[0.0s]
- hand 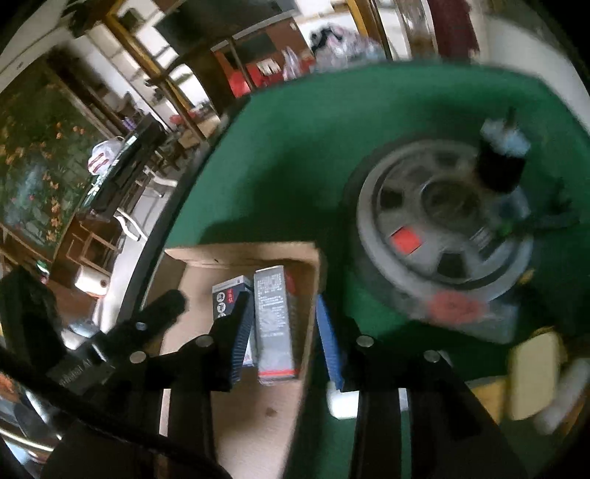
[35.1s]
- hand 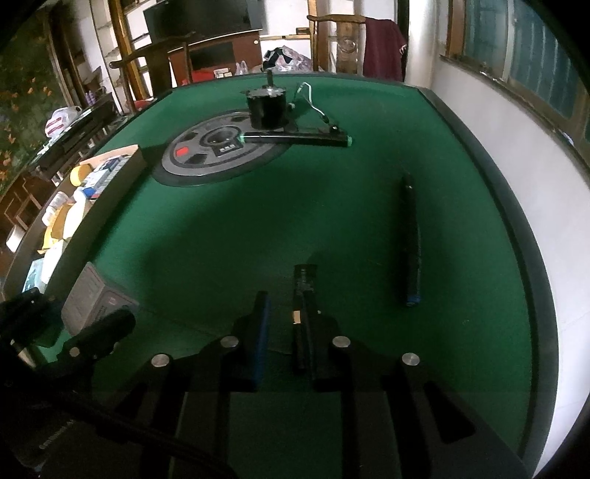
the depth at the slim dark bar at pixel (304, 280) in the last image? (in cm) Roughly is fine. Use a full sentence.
Looking through the camera, the slim dark bar at pixel (304, 280) in the last image is about 15 cm away.
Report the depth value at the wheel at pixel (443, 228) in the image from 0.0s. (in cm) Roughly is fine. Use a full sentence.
The depth of the wheel at pixel (443, 228) in the image from 0.0s is 17 cm.
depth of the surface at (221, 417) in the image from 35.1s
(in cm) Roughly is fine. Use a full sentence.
Looking through the camera, the surface at (221, 417) in the image from 35.1s is about 5 cm away.
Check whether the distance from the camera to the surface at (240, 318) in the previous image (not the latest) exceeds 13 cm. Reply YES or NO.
NO
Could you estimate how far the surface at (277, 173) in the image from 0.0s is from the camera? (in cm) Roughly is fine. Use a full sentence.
In camera coordinates, the surface at (277, 173) in the image from 0.0s has a depth of 30 cm.
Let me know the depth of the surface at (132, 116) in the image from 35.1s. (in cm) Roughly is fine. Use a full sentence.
The camera sees the surface at (132, 116) in the image from 35.1s at a depth of 49 cm.
